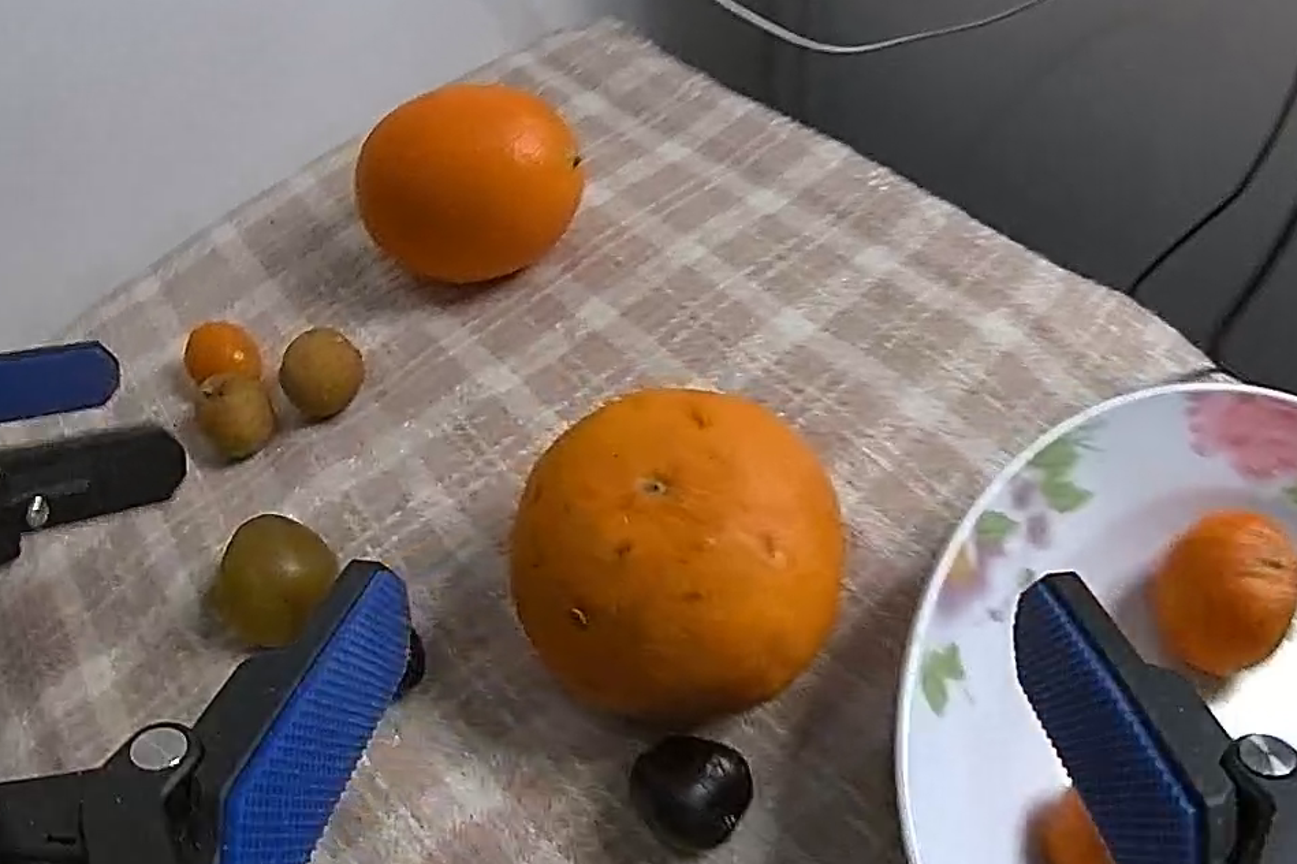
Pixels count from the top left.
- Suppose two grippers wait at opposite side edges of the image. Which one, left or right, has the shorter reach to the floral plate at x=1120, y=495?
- right
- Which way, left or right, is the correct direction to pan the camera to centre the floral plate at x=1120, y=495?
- right
